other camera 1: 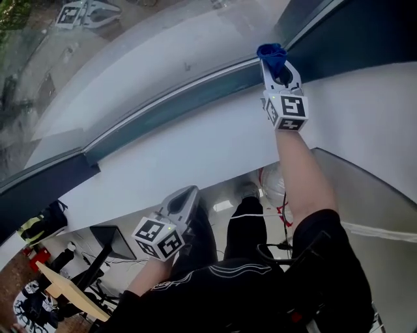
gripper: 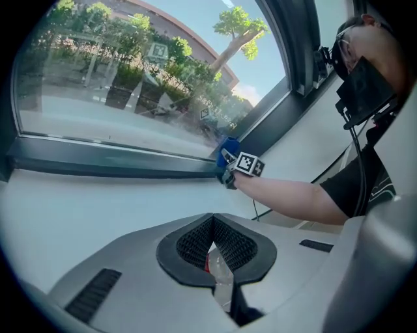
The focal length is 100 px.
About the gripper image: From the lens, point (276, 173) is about 423mm away.
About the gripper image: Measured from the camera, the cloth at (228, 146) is 427mm away.
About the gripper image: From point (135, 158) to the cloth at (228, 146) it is 356mm.
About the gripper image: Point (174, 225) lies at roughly 74mm from the camera.
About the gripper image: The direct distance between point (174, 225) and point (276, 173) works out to 489mm.
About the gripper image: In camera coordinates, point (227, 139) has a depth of 422mm.
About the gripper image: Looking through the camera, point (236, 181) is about 355mm away.
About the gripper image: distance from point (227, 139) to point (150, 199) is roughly 377mm
